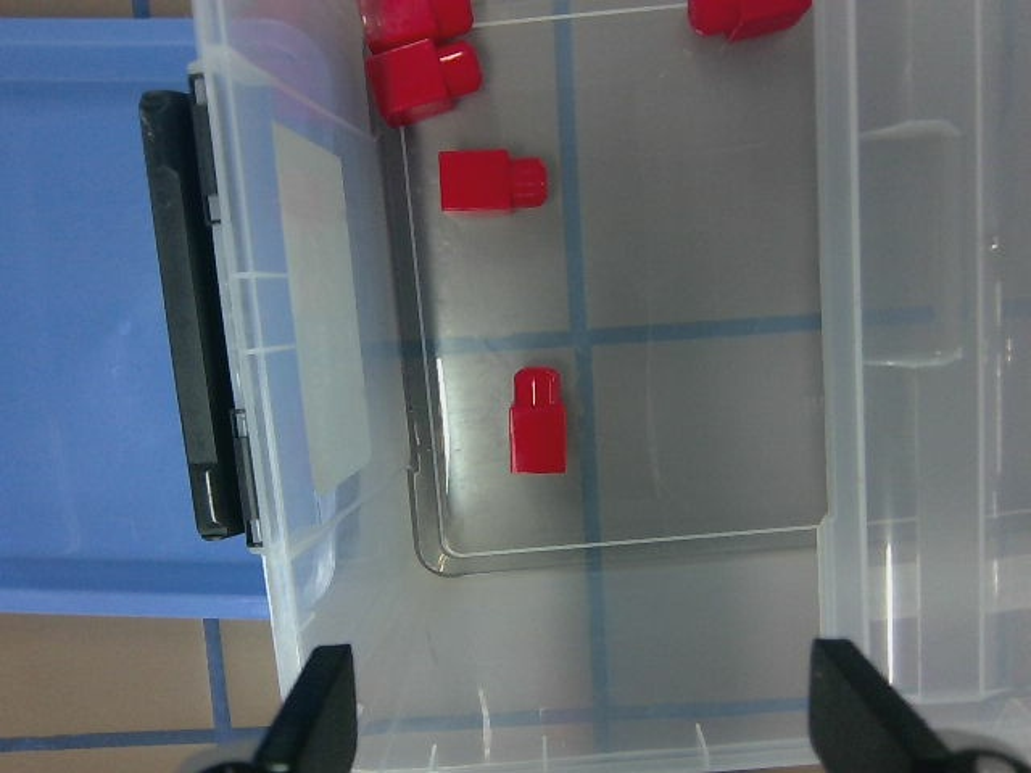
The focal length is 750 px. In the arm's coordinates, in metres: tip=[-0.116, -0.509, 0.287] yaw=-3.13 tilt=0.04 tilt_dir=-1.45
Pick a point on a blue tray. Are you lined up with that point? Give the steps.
Blue tray: pixel (99, 538)
Spot straight below the gripper: (548, 462)
Gap right in the image ~ -0.278 m
Gap up in the image ~ -0.051 m
Image right, in the arm's axes = (cos(yaw), sin(yaw)) = (cos(-3.13), sin(-3.13)) = (-1.000, -0.012)
Image up, in the arm's axes = (-sin(yaw), cos(yaw)) = (0.012, -1.000)
Move = gap right * image right + gap up * image up = -0.278 * (-1.000, -0.012) + (-0.051) * (0.012, -1.000) = (0.277, 0.054) m
Target = tip + move = (-0.116, -0.509) + (0.277, 0.054) = (0.161, -0.455) m
Distance to move = sqrt(0.277**2 + 0.054**2) = 0.282 m
Lined up (within 0.02 m)? 0.282 >= 0.02, so no
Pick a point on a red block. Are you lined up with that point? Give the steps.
Red block: pixel (535, 417)
Spot straight below the gripper: (548, 462)
Gap right in the image ~ -0.007 m
Gap up in the image ~ 0.025 m
Image right, in the arm's axes = (cos(yaw), sin(yaw)) = (cos(-3.13), sin(-3.13)) = (-1.000, -0.012)
Image up, in the arm's axes = (-sin(yaw), cos(yaw)) = (0.012, -1.000)
Move = gap right * image right + gap up * image up = -0.007 * (-1.000, -0.012) + 0.025 * (0.012, -1.000) = (0.007, -0.025) m
Target = tip + move = (-0.116, -0.509) + (0.007, -0.025) = (-0.109, -0.534) m
Distance to move = sqrt(0.007**2 + (-0.025)**2) = 0.026 m
Lined up (within 0.02 m)? 0.026 >= 0.02, so no
